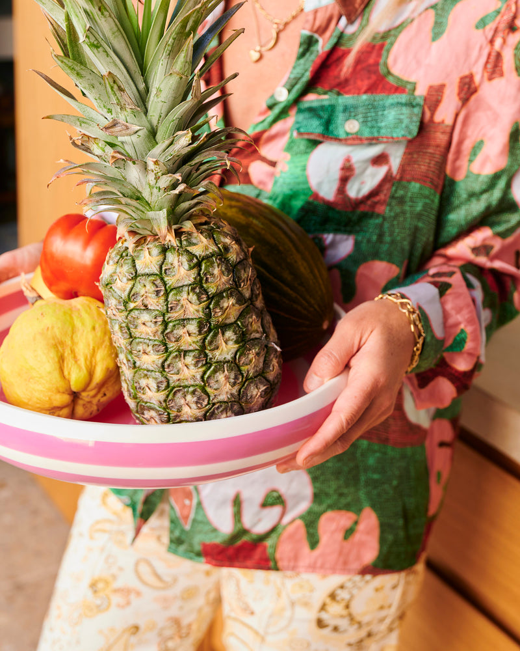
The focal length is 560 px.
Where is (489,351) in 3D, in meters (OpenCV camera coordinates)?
(0.41, 0.05, 1.01)

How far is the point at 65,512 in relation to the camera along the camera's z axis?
77.6 inches

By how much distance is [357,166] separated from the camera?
2.43 ft

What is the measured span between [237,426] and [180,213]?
0.21 metres

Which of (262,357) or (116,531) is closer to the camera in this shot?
(262,357)

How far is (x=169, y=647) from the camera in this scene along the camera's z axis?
0.93 metres

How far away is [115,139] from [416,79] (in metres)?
0.41

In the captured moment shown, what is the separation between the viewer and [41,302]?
0.64 m

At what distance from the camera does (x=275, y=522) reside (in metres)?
0.82

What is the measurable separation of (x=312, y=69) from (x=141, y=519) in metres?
0.68

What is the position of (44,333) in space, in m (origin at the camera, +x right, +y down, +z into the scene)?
(-0.23, 0.01, 0.59)

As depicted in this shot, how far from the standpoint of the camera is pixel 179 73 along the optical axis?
48 cm

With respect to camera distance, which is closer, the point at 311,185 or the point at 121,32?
the point at 121,32

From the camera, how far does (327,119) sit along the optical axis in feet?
2.43

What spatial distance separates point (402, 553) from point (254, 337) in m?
0.47

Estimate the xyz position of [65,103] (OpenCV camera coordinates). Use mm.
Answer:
(-497, -567, 1434)

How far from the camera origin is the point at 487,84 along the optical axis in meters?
0.70

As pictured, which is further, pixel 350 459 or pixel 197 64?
pixel 350 459

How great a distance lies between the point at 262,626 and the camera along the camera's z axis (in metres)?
0.86

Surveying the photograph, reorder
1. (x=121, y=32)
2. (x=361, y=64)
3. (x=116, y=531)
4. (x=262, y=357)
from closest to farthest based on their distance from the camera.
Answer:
(x=121, y=32)
(x=262, y=357)
(x=361, y=64)
(x=116, y=531)

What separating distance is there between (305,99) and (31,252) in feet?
1.43

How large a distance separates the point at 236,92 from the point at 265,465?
1.76 feet

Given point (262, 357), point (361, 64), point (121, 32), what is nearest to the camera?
point (121, 32)
